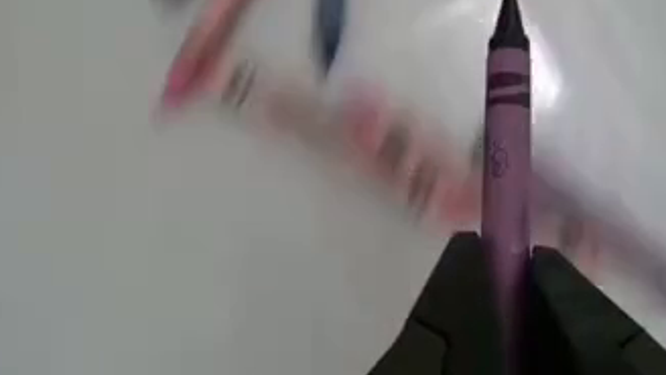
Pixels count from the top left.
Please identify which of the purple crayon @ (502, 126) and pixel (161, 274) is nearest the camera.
purple crayon @ (502, 126)
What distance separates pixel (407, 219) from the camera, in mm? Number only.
197
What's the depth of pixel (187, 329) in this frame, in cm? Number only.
20
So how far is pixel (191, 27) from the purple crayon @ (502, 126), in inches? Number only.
5
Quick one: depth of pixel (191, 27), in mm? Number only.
205
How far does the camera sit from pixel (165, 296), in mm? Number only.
199
